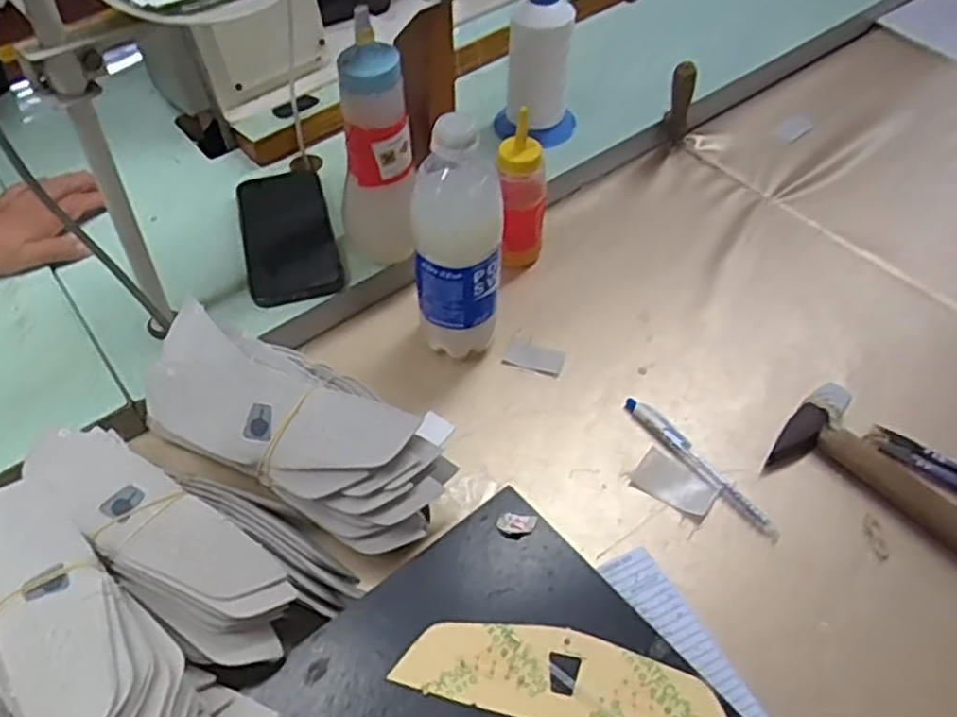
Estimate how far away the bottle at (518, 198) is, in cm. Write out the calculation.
Edge pixels: (521, 108), (529, 267)
Physical size across the line of sight ~ 13.7 cm
Size in pixels = sqrt((529 - 521)**2 + (267 - 108)**2) = 159 px
Focal length ~ 740 px
Distance from the camera = focal length * physical size / size in pixels = 740 * 13.7 / 159 = 63.8 cm
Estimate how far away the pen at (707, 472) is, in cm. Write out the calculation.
Edge pixels: (627, 397), (777, 537)
Physical size across the line of sight ~ 14.8 cm
Size in pixels = sqrt((777 - 627)**2 + (537 - 397)**2) = 205 px
Distance from the camera = focal length * physical size / size in pixels = 740 * 14.8 / 205 = 53.4 cm
